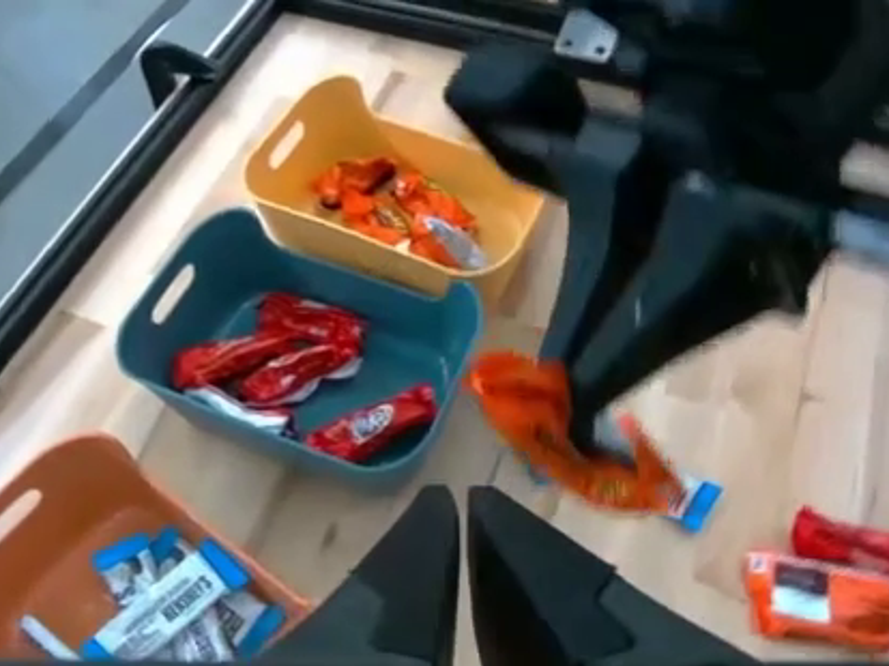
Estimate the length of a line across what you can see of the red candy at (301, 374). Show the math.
Physical size ≈ 8.4 cm
Edge pixels: (242, 396), (359, 354)
Apparent size = √((359 - 242)² + (396 - 354)²) = 124 px
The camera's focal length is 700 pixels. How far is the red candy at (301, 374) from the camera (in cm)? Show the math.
Depth = focal length · physical size / apparent size = 700 · 8.4 / 124 = 47.4 cm
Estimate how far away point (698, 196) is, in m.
0.18
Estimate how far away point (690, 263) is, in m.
0.18
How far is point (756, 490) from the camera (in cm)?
44.3
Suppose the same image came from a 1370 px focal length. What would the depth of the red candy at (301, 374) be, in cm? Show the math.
Depth = focal length · physical size / apparent size = 1370 · 8.4 / 124 = 92.8 cm
